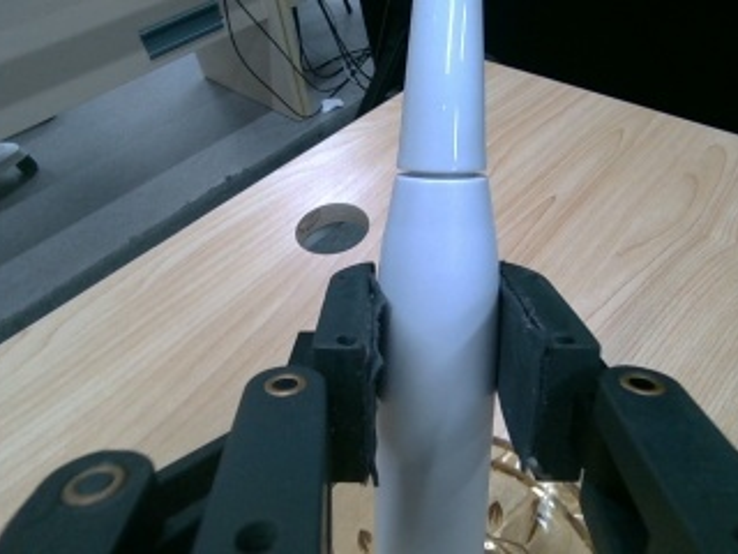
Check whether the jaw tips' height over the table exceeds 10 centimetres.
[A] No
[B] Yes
B
